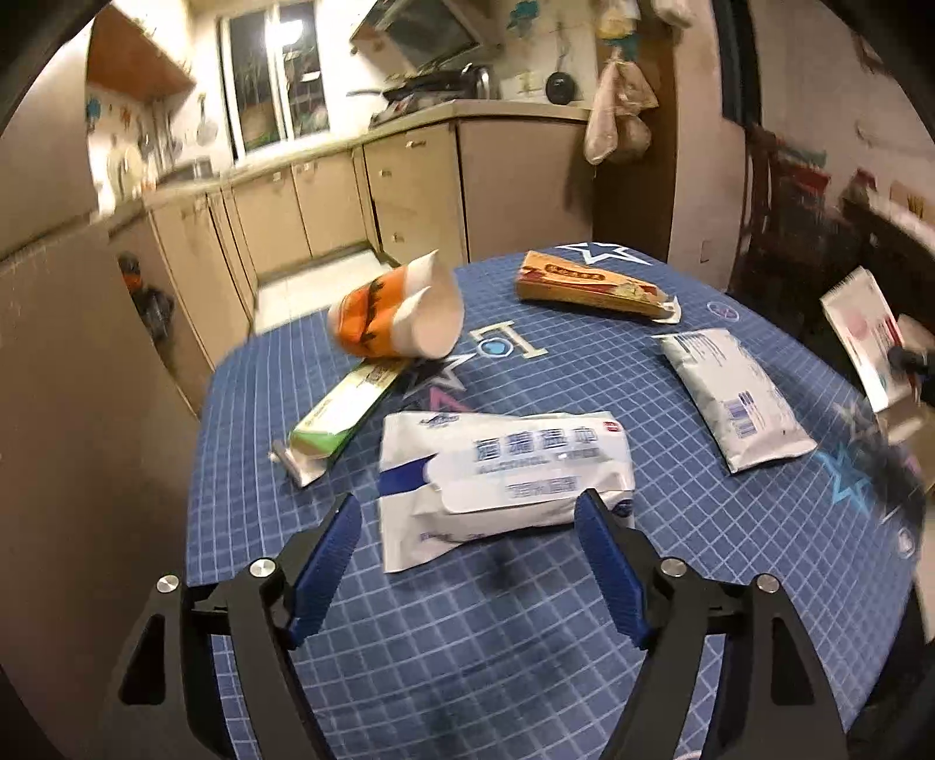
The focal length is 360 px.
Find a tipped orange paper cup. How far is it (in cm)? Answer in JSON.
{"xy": [398, 316], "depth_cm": 22.6}
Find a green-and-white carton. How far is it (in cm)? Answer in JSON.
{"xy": [345, 415], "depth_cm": 21.8}
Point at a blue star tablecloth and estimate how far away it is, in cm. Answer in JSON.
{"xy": [526, 632], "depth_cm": 13.3}
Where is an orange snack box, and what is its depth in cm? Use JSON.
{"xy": [591, 284], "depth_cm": 31.9}
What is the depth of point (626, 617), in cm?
6.5
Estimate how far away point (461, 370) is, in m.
0.277
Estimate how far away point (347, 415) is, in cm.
21.8
